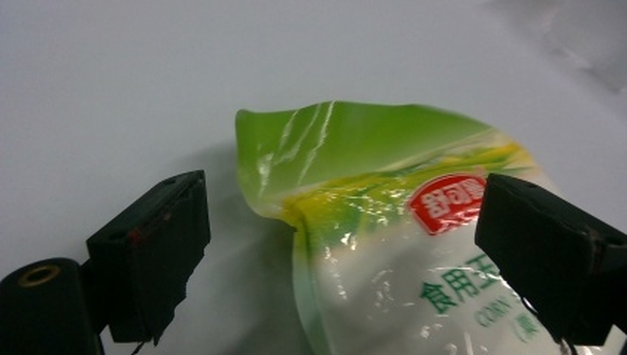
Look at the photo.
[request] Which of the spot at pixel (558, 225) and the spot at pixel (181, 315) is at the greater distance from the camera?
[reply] The spot at pixel (181, 315).
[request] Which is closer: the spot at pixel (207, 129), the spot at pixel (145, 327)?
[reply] The spot at pixel (145, 327).
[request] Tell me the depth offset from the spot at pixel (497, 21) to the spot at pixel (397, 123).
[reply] Around -15.0 centimetres.
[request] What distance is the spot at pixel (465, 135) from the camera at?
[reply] Around 14.8 centimetres.
